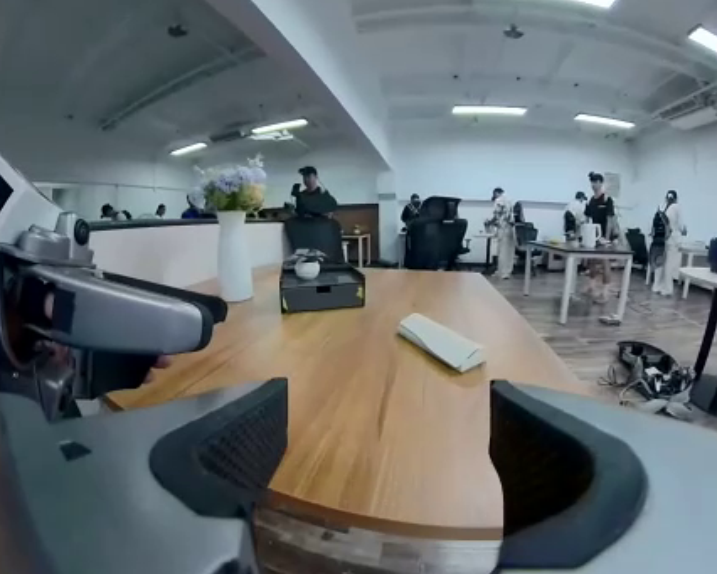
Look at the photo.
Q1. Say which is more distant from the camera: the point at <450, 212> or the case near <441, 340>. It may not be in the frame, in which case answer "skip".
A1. the point at <450, 212>

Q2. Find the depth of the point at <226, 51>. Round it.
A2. ~2.4 metres

